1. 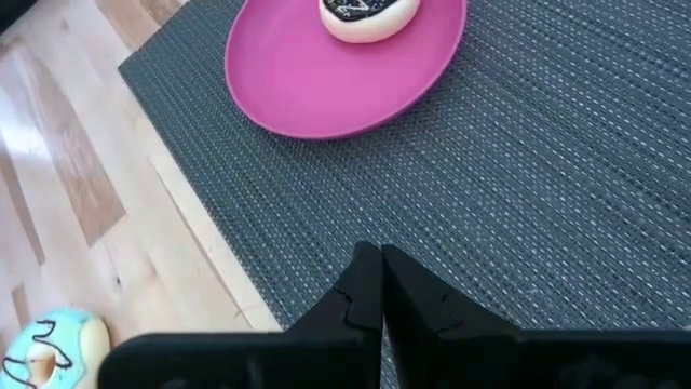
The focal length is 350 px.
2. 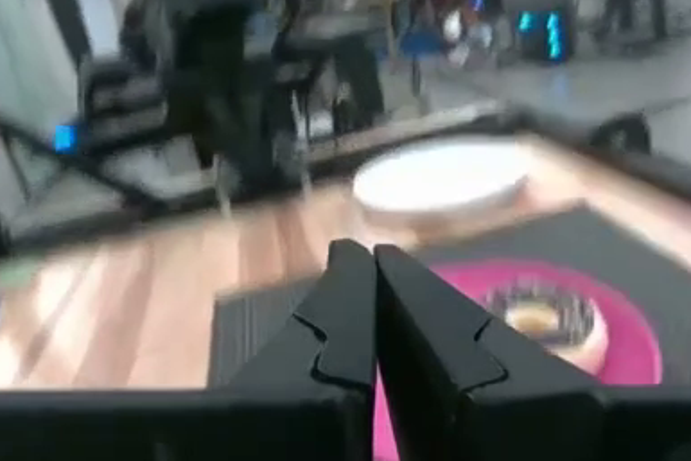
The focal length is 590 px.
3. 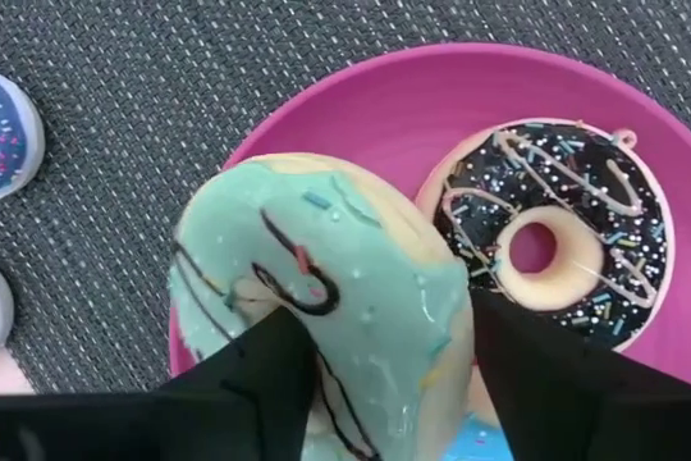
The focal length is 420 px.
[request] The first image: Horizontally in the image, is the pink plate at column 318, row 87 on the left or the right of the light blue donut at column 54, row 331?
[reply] right
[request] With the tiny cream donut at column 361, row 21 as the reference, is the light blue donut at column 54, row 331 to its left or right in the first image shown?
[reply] left
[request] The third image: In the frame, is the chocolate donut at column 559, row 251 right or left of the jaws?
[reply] right
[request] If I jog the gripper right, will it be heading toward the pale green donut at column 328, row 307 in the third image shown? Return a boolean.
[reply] false
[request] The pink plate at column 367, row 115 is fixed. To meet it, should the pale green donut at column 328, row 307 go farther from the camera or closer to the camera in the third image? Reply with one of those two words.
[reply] farther
